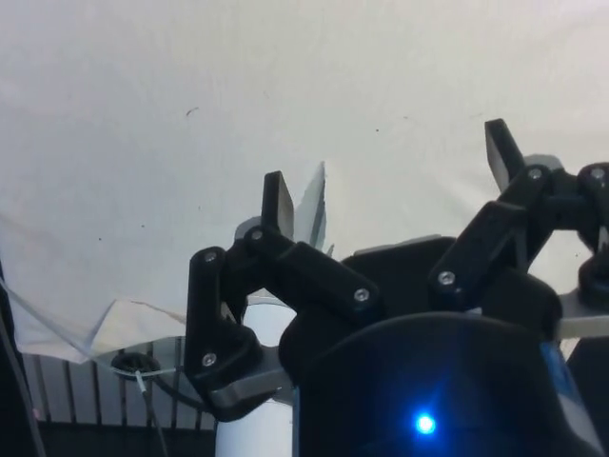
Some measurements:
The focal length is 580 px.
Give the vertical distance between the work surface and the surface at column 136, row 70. Measured up from the work surface, the surface at column 136, row 70 is at 0.0 inches.
